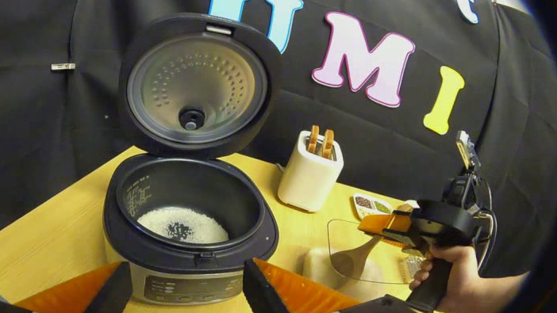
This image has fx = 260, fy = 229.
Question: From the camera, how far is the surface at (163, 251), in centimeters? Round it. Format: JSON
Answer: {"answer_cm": 23}

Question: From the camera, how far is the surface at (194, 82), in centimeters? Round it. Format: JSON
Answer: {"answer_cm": 34}

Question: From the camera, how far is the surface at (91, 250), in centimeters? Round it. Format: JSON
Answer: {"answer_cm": 31}

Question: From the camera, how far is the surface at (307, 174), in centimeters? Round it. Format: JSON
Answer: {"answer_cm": 63}

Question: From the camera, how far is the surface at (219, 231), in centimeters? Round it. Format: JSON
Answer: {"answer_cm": 41}

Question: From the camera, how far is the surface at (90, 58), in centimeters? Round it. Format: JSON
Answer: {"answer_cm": 70}

